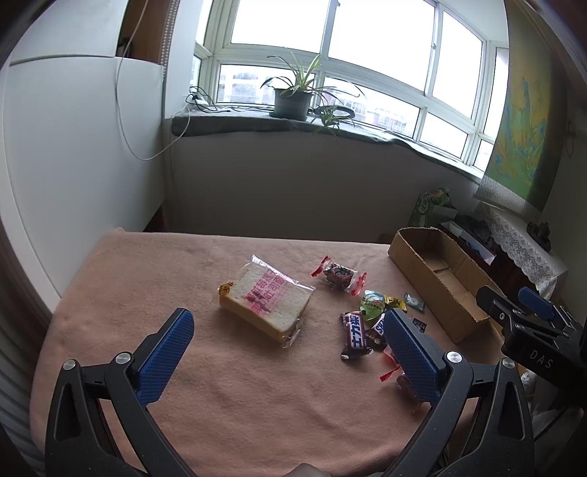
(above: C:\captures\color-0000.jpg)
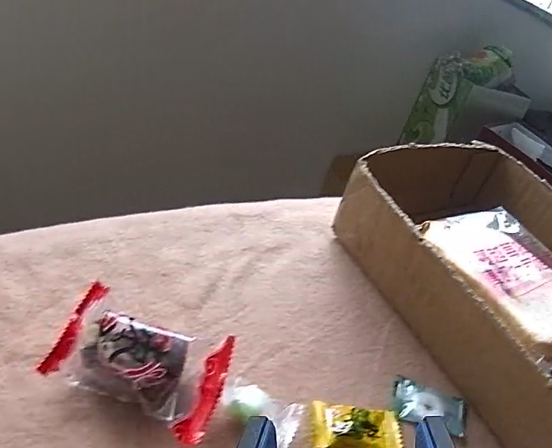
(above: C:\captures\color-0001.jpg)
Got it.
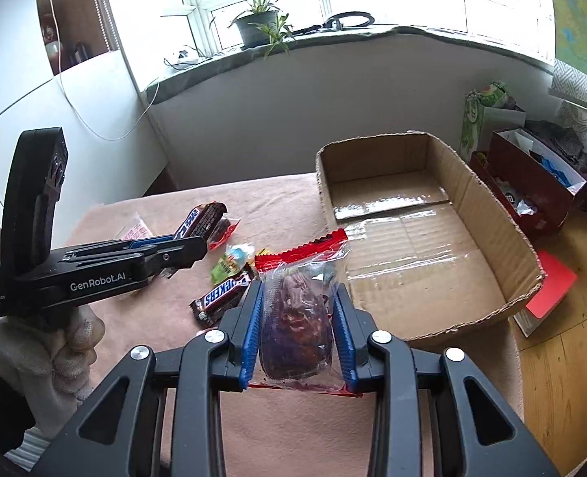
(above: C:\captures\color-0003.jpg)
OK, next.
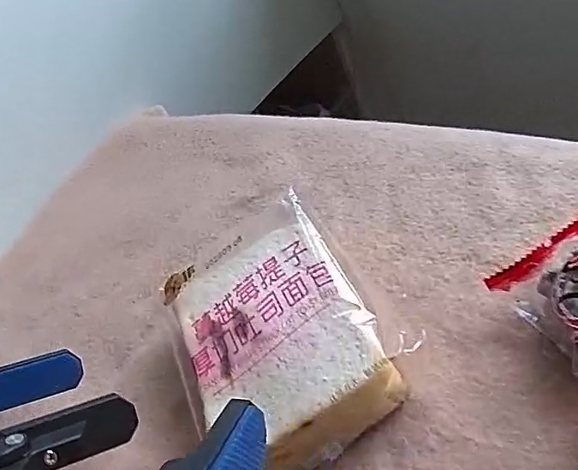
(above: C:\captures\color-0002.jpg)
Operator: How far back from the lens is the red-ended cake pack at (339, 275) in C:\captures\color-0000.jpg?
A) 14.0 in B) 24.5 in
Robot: A
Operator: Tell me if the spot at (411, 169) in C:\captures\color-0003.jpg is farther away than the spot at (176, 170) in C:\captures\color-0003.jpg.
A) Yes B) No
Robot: B
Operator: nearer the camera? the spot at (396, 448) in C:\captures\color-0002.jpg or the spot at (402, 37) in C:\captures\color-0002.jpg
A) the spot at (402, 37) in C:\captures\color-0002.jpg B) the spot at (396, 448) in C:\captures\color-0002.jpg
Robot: B
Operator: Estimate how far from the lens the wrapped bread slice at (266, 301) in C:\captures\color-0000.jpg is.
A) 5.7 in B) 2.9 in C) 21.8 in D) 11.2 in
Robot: D
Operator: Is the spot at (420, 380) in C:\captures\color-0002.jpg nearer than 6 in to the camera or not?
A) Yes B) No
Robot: B
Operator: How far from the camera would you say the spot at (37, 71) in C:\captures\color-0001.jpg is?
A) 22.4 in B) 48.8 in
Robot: A
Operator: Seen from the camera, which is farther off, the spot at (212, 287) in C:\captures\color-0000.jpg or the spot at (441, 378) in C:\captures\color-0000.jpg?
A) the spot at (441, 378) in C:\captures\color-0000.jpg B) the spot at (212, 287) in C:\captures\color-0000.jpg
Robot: B
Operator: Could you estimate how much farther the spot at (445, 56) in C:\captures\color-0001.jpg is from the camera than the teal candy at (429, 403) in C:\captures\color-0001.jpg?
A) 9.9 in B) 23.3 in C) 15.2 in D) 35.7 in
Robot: B
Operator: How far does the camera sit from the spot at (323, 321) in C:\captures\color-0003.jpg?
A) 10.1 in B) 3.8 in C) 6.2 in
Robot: B
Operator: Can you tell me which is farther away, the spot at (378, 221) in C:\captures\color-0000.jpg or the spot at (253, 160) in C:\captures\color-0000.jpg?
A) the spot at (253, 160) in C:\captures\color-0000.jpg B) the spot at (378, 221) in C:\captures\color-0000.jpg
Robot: B
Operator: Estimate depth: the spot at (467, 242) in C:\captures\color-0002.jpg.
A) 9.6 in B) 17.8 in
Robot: A
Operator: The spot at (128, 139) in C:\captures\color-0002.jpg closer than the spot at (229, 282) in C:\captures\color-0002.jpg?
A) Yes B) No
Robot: B
